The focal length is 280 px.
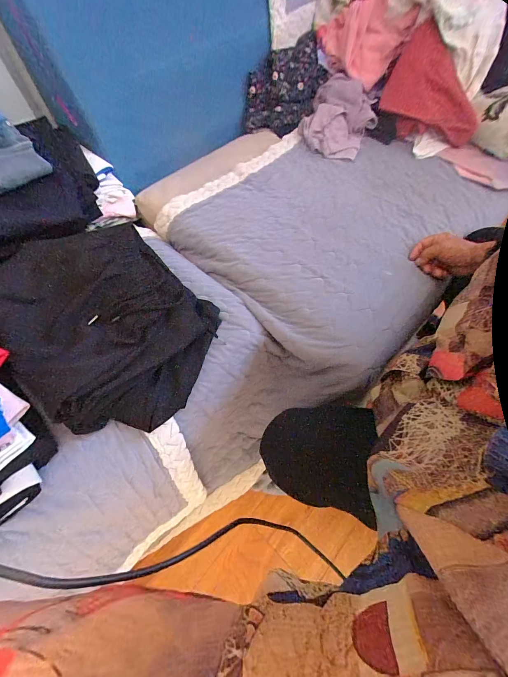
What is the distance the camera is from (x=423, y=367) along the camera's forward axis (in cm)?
35.4

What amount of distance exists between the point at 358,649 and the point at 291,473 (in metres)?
0.337

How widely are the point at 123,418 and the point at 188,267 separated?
31.6 centimetres

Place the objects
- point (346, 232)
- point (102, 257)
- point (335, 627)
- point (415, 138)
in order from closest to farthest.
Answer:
point (335, 627) → point (102, 257) → point (346, 232) → point (415, 138)

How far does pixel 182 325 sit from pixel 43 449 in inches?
9.47

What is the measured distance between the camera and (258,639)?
0.114 m

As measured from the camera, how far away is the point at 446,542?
12.2cm

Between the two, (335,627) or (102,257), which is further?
(102,257)

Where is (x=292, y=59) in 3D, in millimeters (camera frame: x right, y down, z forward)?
(106, -762, 774)

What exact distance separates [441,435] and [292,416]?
264 mm

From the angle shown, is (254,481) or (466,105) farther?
(466,105)

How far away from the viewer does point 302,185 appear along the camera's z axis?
26.62 inches

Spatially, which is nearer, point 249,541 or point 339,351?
point 339,351

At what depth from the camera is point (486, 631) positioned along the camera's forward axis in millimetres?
92

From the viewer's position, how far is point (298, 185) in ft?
2.217

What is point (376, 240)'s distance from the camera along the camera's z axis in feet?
1.915

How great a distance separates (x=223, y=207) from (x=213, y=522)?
2.444 feet

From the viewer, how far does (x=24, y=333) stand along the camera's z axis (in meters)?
0.417

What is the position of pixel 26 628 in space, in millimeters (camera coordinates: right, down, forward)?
(-109, 139, 136)

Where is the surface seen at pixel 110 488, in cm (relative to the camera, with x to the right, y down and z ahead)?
(-19.6, 20.4, 38.6)

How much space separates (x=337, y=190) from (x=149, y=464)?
27.07 inches

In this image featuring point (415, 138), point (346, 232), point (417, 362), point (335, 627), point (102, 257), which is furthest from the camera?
point (415, 138)

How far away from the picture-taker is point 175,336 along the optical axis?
1.430 feet
